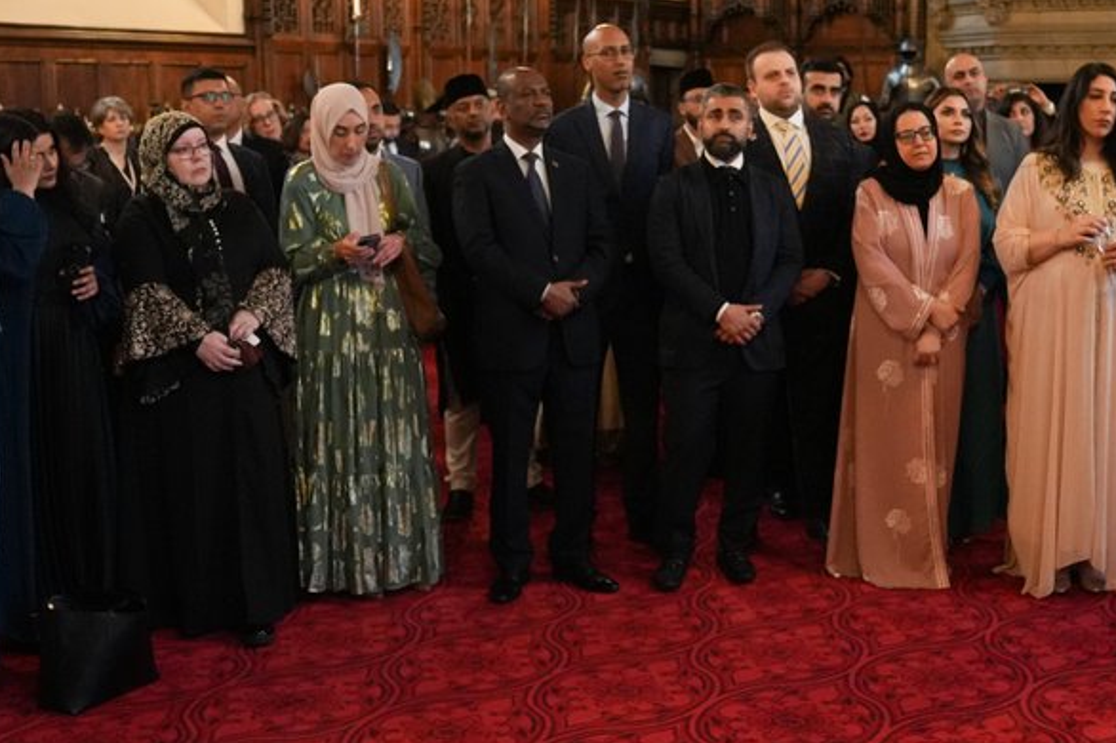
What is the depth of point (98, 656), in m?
3.723
